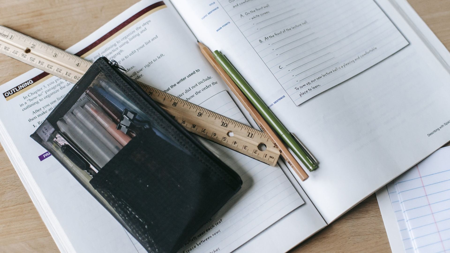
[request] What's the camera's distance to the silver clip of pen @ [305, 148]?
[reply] Approximately 30.5 centimetres.
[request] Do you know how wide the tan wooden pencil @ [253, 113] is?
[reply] roughly 0.7 centimetres
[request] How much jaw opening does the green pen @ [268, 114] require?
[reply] I'd say 0.9 centimetres.
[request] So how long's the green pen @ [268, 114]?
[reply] It comes to about 15.0 centimetres.
